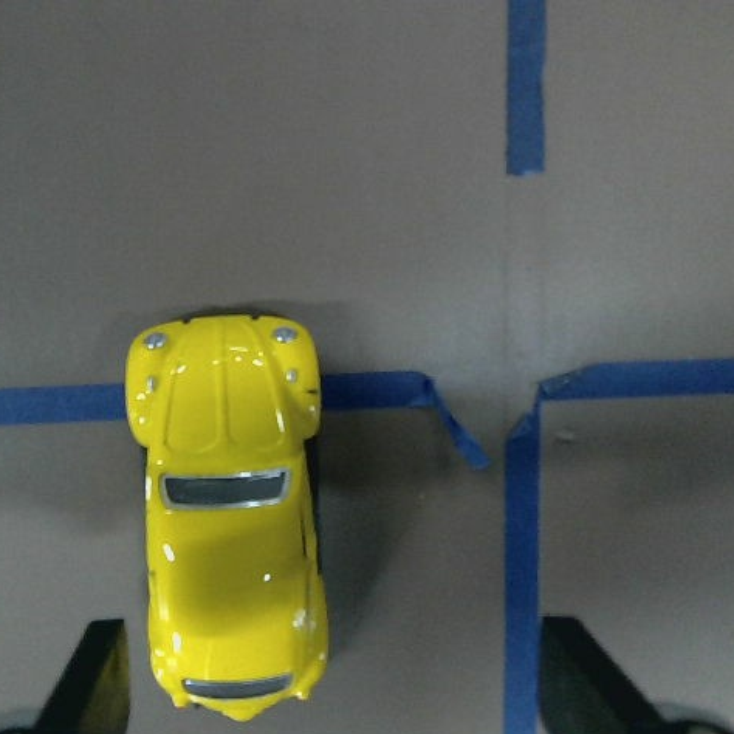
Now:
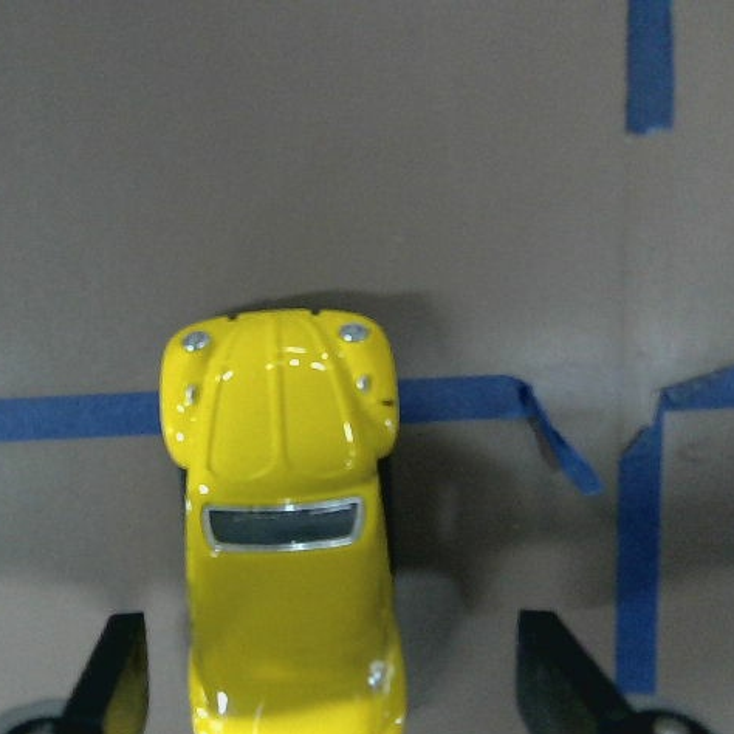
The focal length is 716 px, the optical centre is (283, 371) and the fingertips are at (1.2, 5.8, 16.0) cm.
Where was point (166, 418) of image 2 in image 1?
[130, 405]
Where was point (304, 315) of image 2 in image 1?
[245, 319]
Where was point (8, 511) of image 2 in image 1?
out of view
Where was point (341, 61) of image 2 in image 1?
[276, 104]
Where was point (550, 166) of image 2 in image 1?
[446, 199]
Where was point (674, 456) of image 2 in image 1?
[549, 438]
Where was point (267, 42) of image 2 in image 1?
[215, 86]
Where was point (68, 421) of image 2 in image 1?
[46, 408]
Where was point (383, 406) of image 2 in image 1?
[308, 394]
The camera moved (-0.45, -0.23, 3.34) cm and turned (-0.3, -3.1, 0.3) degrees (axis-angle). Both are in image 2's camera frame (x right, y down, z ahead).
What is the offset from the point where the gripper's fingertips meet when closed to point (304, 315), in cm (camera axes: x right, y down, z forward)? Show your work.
In image 1: (245, 319)
Lens distortion: small
With the camera's turn undone = (245, 319) rotated by (0.3, 3.1, -0.3) degrees = (283, 315)
Parallax in x = 283 - 304 = -21 px
Pixels from centre = 283 - 283 = 0 px
Depth = (focal length * move right - pixels from centre * move ahead) / parallax = (716 * (-0.45) - 0 * 3.34) / (-21) = (-322.2 - 0) / (-21) = -322.2 / (-21) = 15.3 cm
Right of the camera = (x - centre x) * depth / focal length = (304 - 283) * 15.3 / 716 = 0.4 cm
Down from the camera = (y - centre y) * depth / focal length = (315 - 371) * 15.3 / 716 = -1.2 cm
Offset = (right, down, depth) - fingertips = (0.4, -1.2, 15.3) - (1.2, 5.8, 16.0) = (-0.8, -7.0, -0.7) cm
If I closed now, would that point be between the fingertips? no
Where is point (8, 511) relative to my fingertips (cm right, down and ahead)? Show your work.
In image 1: out of view, so can't triangulate
Depth by eye ~ 17.0 cm
Right of the camera = (x - centre x) * depth / focal length = (8 - 283) * 17.0 / 716 = -6.5 cm
Down from the camera = (y - centre y) * depth / focal length = (511 - 371) * 17.0 / 716 = 3.3 cm
Offset = (right, down, depth) - fingertips = (-6.5, 3.3, 17.0) - (1.2, 5.8, 16.0) = (-7.7, -2.5, 1.0) cm
If I closed now, would that point be between the fingertips? no
